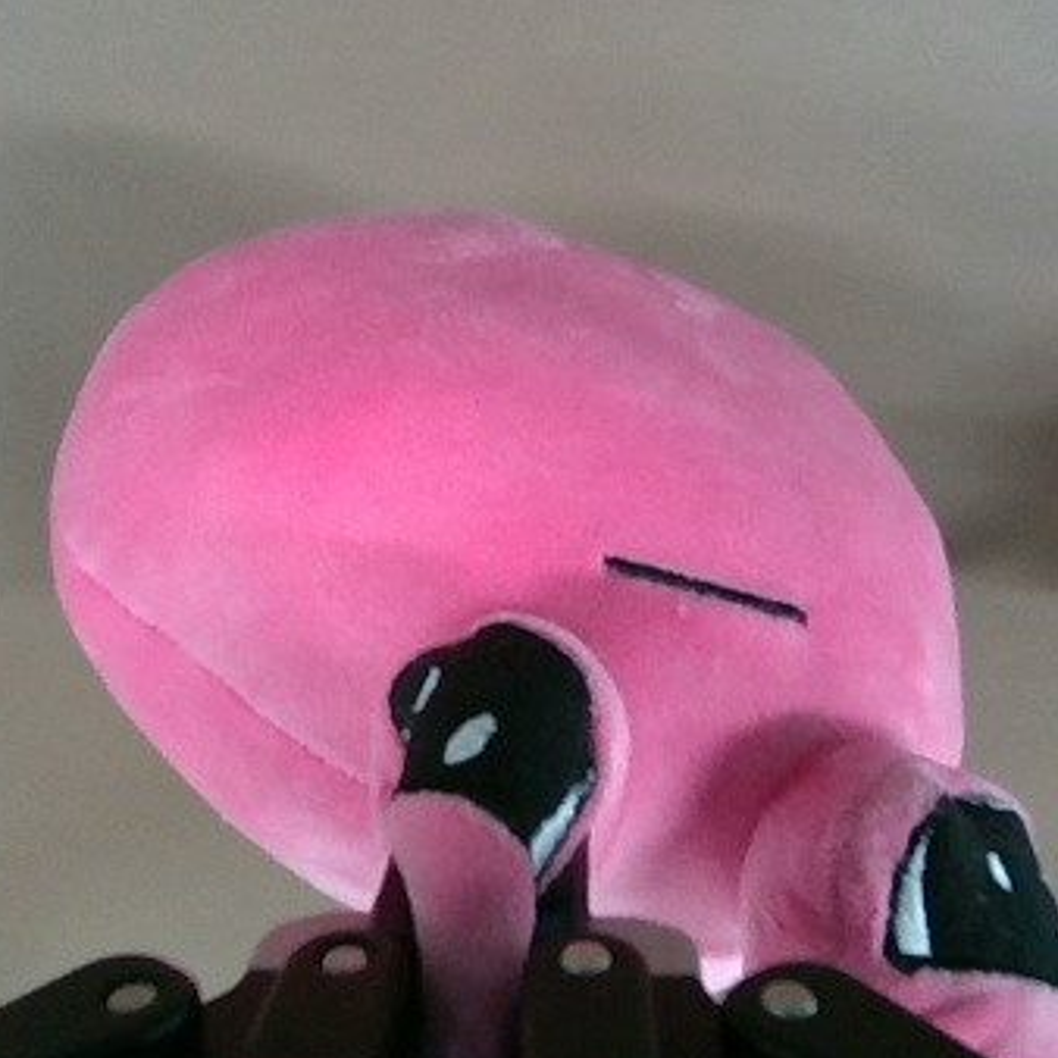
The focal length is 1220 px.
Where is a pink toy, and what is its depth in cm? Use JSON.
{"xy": [480, 552], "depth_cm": 18.4}
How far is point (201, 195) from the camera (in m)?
0.404
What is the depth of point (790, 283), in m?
0.439
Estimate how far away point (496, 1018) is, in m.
0.121
